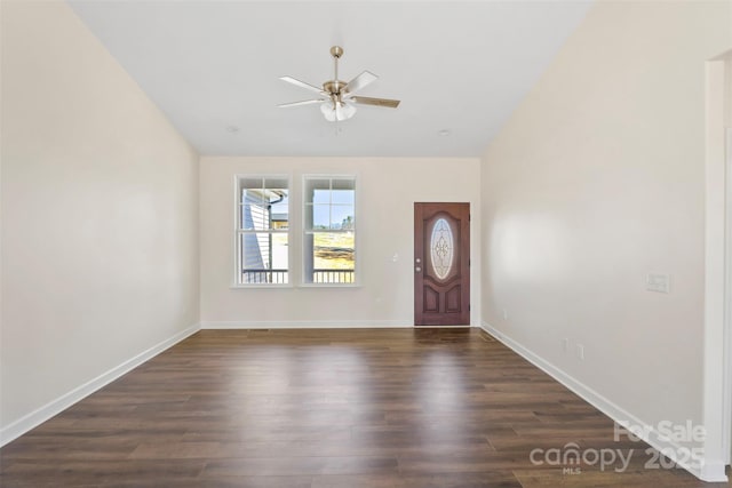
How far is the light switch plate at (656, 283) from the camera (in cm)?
224.0
